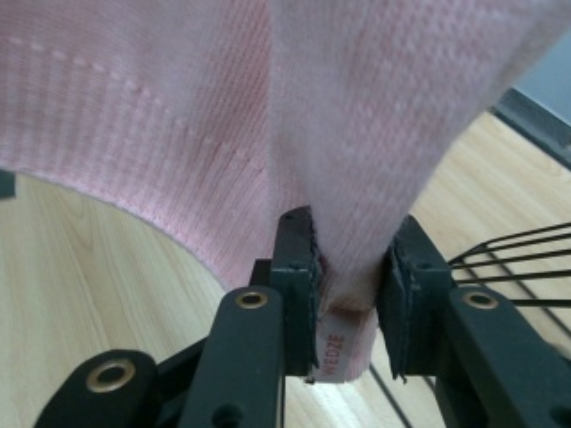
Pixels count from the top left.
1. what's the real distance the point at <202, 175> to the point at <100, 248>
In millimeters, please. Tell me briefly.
I'd say 250 mm.
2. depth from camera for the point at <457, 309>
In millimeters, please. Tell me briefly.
The point at <457, 309> sits about 66 mm away.
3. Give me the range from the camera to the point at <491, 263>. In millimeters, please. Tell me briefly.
That's 336 mm.
